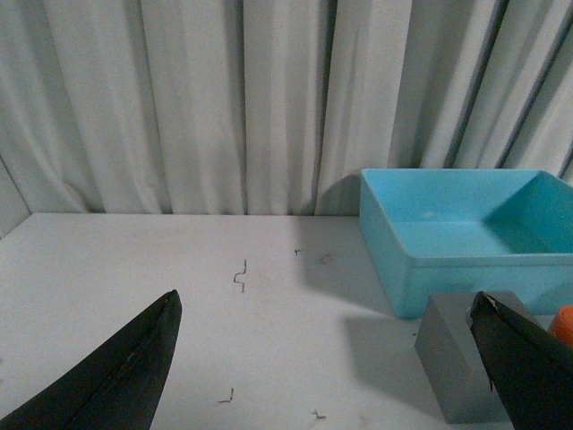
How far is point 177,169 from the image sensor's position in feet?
1.913

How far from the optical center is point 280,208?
25.06 inches

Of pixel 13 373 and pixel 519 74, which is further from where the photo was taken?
pixel 519 74

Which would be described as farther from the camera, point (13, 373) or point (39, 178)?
point (39, 178)

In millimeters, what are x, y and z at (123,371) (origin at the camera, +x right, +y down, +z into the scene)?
(-33, 30, 71)

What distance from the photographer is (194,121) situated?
0.536 metres

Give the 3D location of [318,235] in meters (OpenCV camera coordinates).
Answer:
(0.053, 0.024, 0.591)

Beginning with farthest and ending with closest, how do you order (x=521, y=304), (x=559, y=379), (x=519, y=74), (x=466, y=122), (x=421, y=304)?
(x=466, y=122), (x=519, y=74), (x=421, y=304), (x=521, y=304), (x=559, y=379)

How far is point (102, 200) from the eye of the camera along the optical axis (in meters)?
0.616

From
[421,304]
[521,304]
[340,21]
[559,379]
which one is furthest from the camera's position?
[340,21]

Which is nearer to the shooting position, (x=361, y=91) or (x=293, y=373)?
(x=293, y=373)

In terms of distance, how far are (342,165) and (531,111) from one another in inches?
11.96

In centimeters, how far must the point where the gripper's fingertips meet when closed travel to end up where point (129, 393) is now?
5.2

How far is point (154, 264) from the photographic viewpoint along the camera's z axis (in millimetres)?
521

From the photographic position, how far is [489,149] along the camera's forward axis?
574 mm

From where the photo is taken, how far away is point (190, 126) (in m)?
0.540

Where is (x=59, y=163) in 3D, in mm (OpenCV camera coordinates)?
(-378, -95, 591)

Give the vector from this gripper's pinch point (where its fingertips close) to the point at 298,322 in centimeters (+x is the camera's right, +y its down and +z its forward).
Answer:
(0.6, 10.2, 33.2)

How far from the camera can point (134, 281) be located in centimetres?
49.2

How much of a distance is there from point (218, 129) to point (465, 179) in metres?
0.409

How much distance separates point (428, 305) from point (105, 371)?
13.75 inches

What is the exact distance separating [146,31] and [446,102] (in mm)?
433

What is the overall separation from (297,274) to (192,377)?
200 millimetres

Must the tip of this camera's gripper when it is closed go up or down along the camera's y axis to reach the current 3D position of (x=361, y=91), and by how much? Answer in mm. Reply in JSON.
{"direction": "up", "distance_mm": 203}

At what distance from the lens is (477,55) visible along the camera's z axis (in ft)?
1.628

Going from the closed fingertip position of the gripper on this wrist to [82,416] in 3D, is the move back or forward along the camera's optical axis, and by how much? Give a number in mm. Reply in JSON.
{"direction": "back", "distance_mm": 41}

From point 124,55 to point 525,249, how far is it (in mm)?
671
